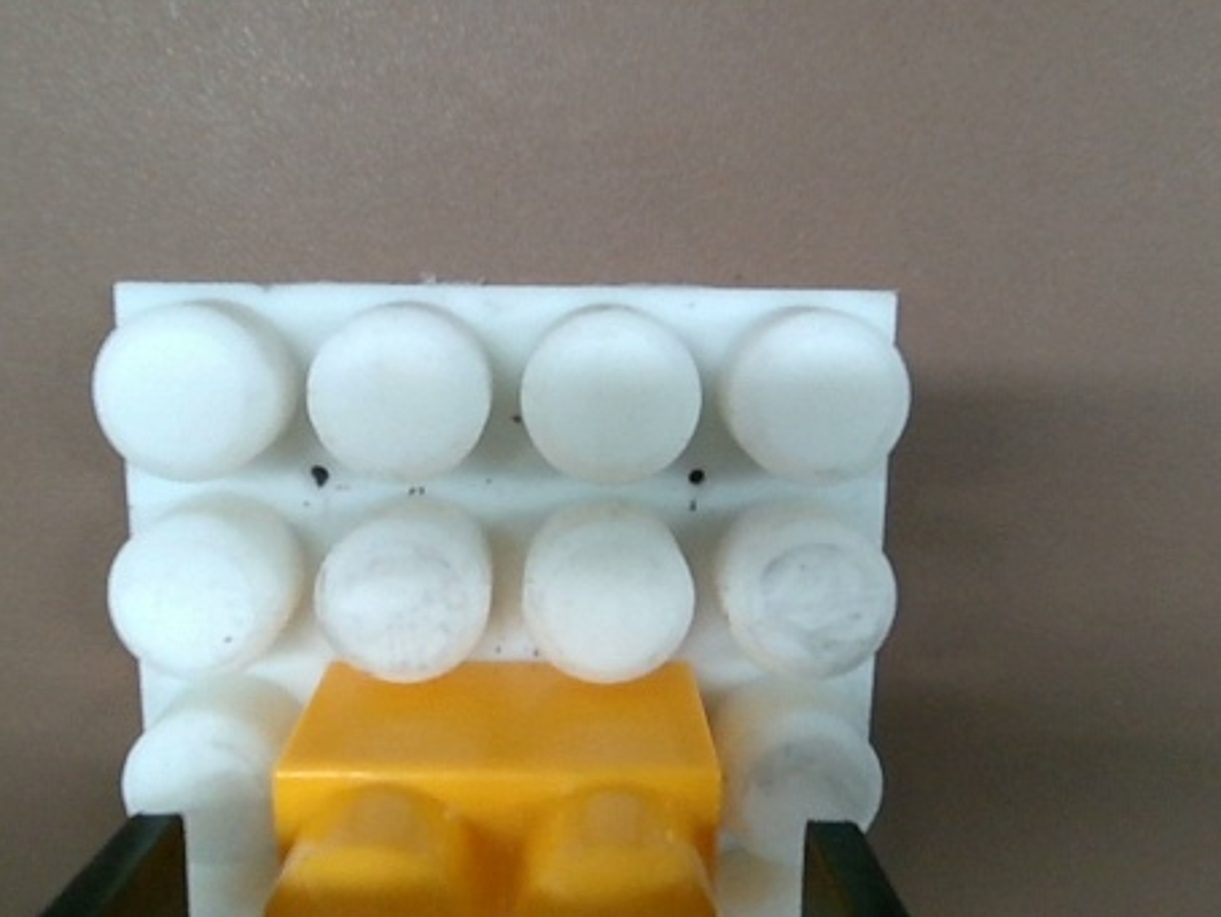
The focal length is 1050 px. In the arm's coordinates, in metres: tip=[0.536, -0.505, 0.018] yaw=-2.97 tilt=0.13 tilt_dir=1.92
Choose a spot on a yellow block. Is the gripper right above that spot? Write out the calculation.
Yellow block: pixel (501, 773)
Spot straight below the gripper: (499, 841)
Offset right in the picture ≈ 0.002 m
Offset up in the picture ≈ 0.021 m
Picture right, in the arm's axes = (cos(yaw), sin(yaw)) = (cos(-2.97), sin(-2.97)) = (-0.985, -0.171)
Picture up, in the arm's axes = (-sin(yaw), cos(yaw)) = (0.171, -0.985)
Move = offset right × picture right + offset up × picture up = 0.002 × (-0.985, -0.171) + 0.021 × (0.171, -0.985) = (0.002, -0.021) m
New position = tip + move = (0.536, -0.505) + (0.002, -0.021) = (0.538, -0.526) m
Length of the move = √(0.002² + (-0.021)²) = 0.021 m
Lined up (within 0.02 m)? 0.021 ≥ 0.02, so no
